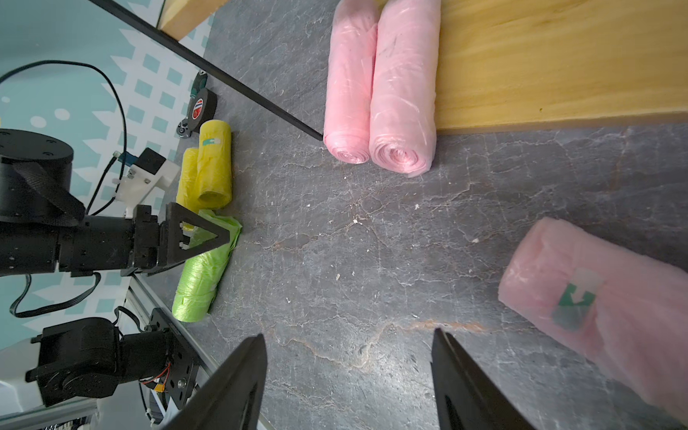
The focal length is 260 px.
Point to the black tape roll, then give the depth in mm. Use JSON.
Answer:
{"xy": [199, 108], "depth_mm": 543}

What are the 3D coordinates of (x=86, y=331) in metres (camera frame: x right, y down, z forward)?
(-0.344, 0.145, 0.351)

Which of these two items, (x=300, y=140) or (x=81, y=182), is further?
(x=81, y=182)

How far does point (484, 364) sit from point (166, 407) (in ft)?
1.581

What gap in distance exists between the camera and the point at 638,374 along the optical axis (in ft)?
0.352

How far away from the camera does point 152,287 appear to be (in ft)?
1.819

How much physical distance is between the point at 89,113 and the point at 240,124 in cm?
37.1

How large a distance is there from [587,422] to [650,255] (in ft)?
0.295

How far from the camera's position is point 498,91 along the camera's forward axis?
191 millimetres

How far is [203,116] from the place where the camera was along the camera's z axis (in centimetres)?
51.9

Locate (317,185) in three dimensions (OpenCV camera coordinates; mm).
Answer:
(-31, -33, 305)

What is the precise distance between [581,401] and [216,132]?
0.497 meters

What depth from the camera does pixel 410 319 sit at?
21.0 centimetres

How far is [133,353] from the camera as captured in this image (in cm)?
38.4

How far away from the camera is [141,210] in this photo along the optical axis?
29.3cm

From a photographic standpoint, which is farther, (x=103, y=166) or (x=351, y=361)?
(x=103, y=166)

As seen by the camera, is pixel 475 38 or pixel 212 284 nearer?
pixel 475 38

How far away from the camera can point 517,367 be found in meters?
0.164

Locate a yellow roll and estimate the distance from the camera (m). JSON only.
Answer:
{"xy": [216, 168], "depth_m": 0.404}
